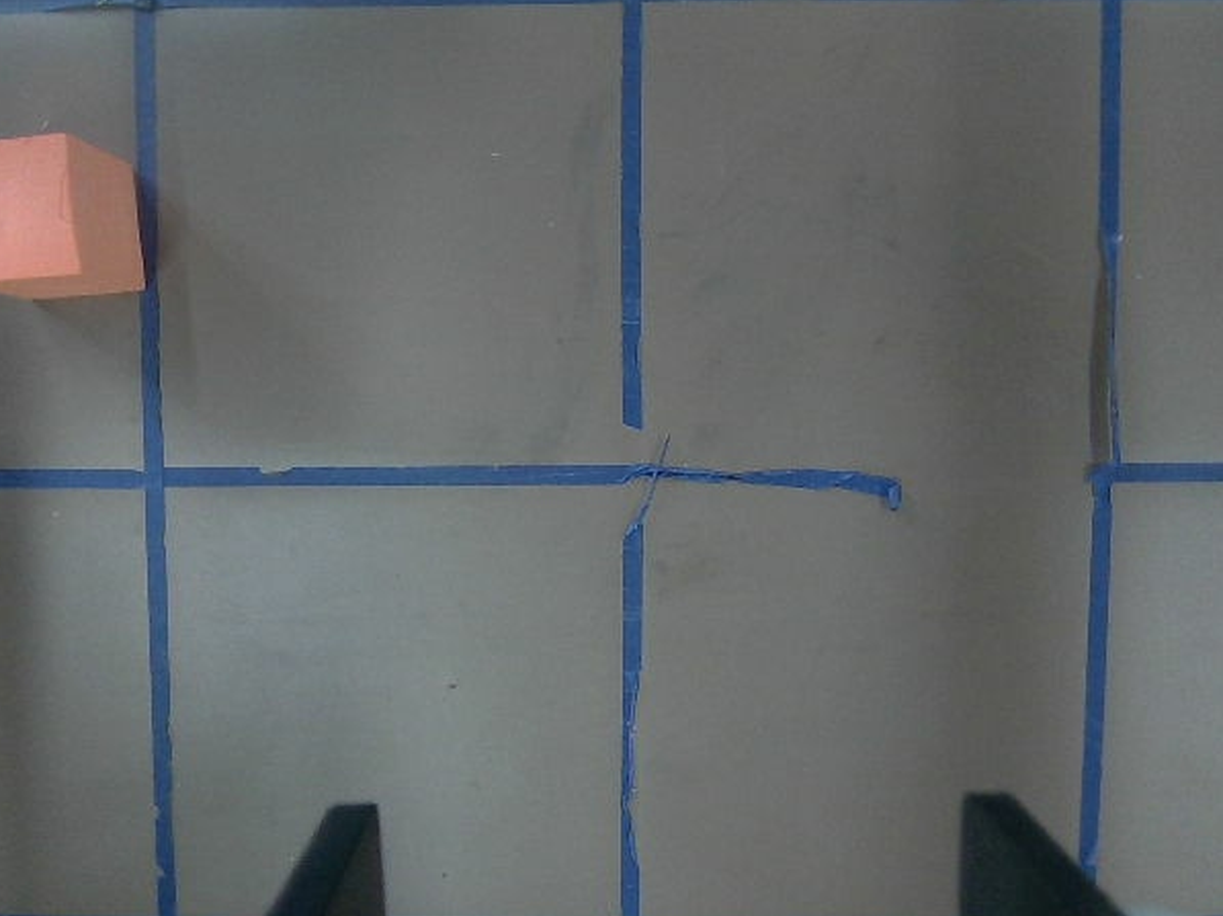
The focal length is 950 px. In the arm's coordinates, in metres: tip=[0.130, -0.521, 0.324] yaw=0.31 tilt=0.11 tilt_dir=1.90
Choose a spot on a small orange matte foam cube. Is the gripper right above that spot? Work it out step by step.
Small orange matte foam cube: pixel (41, 207)
Spot straight below the gripper: (626, 592)
Offset right in the image: about -0.256 m
Offset up in the image: about 0.184 m
Image right, in the arm's axes = (cos(yaw), sin(yaw)) = (cos(0.31), sin(0.31)) = (0.952, 0.305)
Image up, in the arm's axes = (-sin(yaw), cos(yaw)) = (-0.305, 0.952)
Move = offset right * image right + offset up * image up = -0.256 * (0.952, 0.305) + 0.184 * (-0.305, 0.952) = (-0.300, 0.097) m
Target = tip + move = (0.130, -0.521) + (-0.300, 0.097) = (-0.170, -0.424) m
Distance to move = sqrt((-0.300)^2 + 0.097^2) = 0.315 m
Lined up (within 0.02 m)? 0.315 >= 0.02, so no
